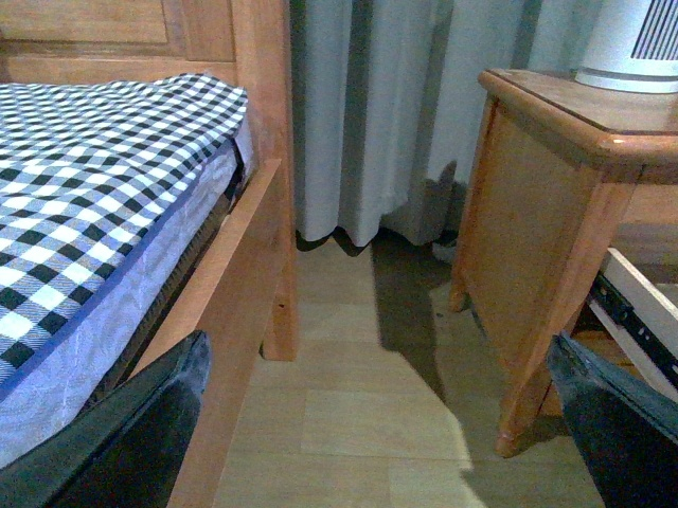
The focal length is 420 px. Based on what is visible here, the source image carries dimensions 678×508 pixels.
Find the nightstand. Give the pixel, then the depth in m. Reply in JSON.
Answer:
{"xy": [530, 234], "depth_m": 0.538}

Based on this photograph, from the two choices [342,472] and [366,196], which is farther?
[366,196]

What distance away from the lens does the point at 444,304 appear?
953 mm

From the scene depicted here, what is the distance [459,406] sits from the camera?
27.82 inches

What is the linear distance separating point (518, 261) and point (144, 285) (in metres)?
0.478

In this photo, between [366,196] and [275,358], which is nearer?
[275,358]

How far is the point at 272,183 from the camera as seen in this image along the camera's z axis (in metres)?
0.503

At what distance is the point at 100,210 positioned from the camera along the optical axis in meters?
0.242

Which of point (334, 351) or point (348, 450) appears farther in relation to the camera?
point (334, 351)

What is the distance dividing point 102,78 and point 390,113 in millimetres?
571

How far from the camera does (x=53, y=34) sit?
1.747 feet

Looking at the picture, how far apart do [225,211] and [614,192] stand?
38.0 cm

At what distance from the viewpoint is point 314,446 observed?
640mm

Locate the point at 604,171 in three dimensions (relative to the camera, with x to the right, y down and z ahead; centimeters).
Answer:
(24.8, -8.2, 39.1)

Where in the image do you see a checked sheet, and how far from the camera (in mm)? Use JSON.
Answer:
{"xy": [86, 212], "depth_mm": 235}

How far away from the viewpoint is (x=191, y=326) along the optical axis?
27.2 cm

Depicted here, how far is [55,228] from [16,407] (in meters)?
0.091

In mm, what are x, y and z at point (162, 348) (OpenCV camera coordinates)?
(-107, 54, 257)

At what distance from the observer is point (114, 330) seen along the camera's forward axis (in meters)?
0.234
